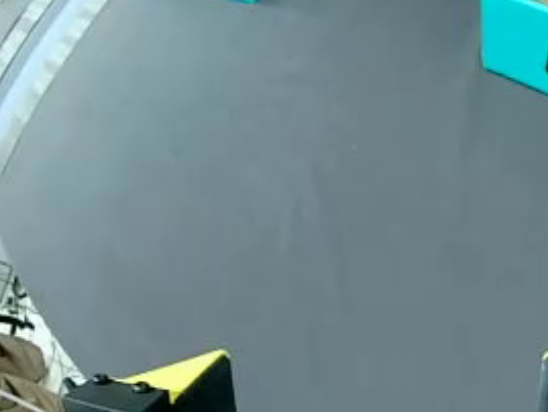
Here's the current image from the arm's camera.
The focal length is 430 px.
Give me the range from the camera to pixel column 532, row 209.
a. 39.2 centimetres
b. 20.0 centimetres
a
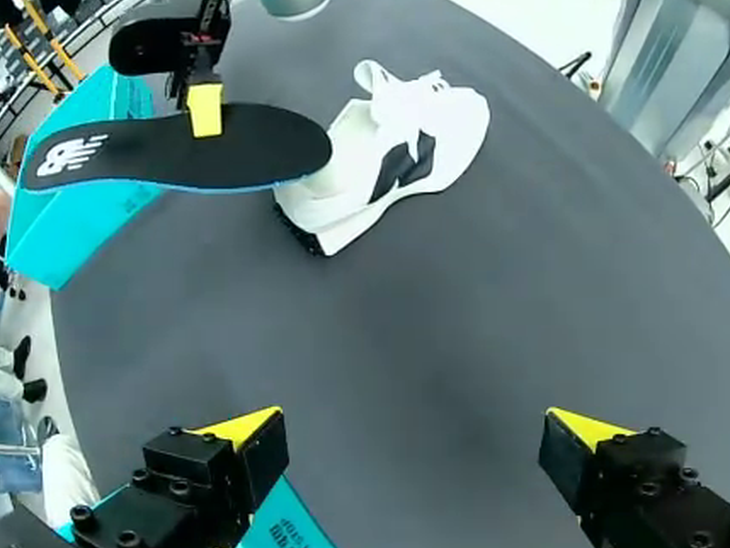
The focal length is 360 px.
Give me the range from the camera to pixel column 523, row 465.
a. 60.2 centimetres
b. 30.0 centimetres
b
